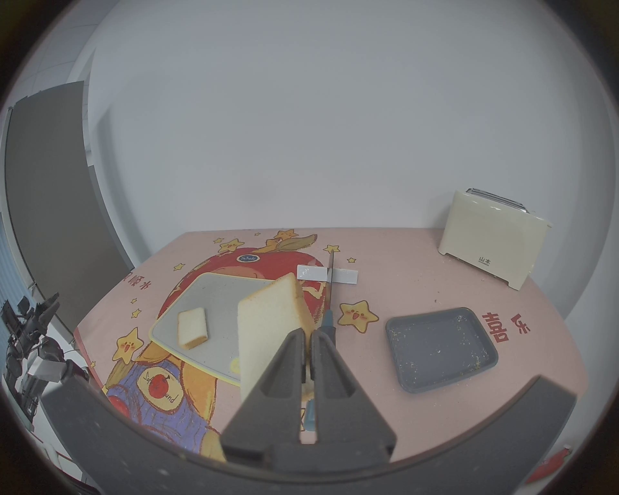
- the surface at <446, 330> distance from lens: 18.9cm
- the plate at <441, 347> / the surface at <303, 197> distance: 47.7cm
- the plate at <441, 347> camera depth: 17.0cm
